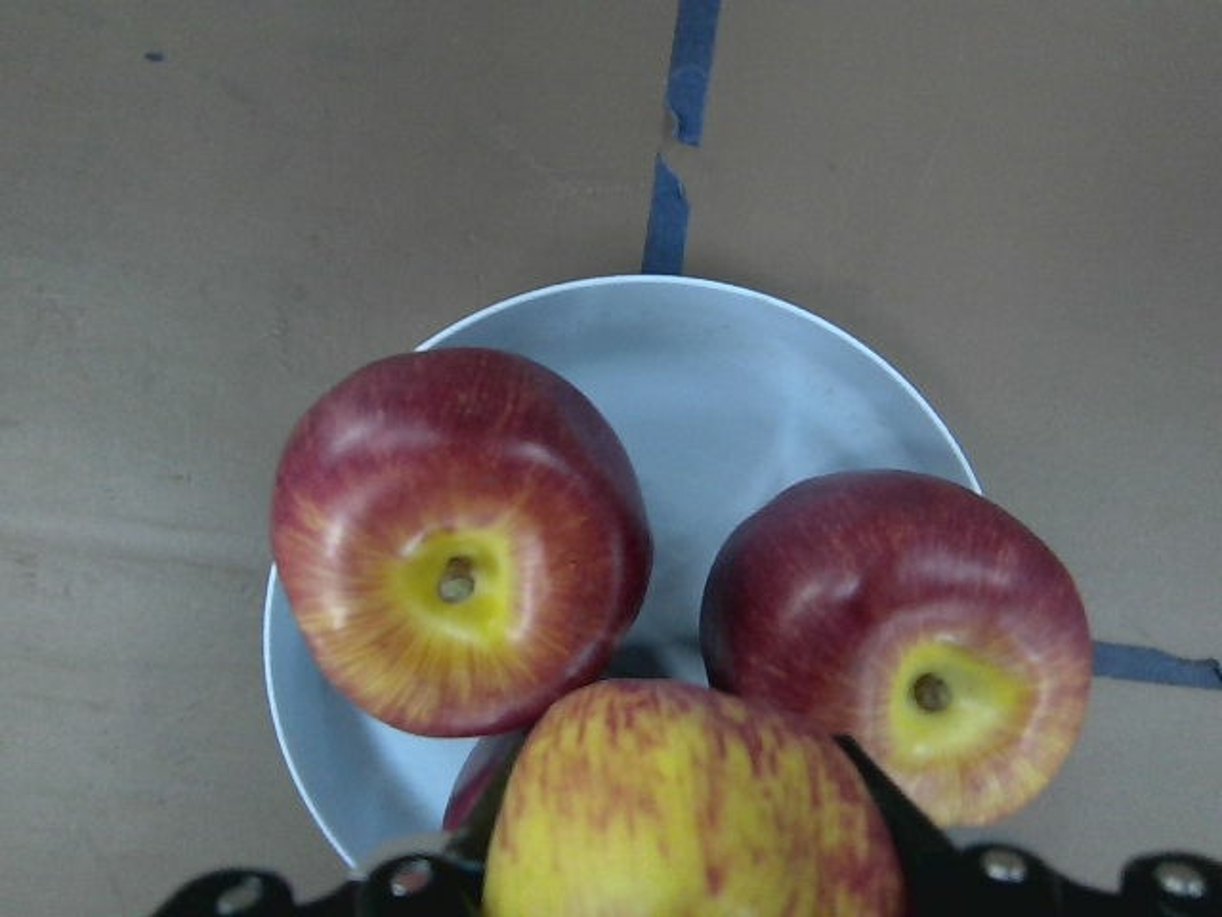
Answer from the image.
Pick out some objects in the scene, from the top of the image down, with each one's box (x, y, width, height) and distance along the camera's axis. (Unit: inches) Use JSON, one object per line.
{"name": "blue tape", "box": [666, 0, 54, 145], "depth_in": 8.3}
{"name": "blue tape", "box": [642, 155, 47, 120], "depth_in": 8.6}
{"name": "light blue bowl", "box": [263, 275, 717, 592], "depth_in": 8.7}
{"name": "blue tape", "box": [1094, 642, 128, 48], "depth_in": 9.6}

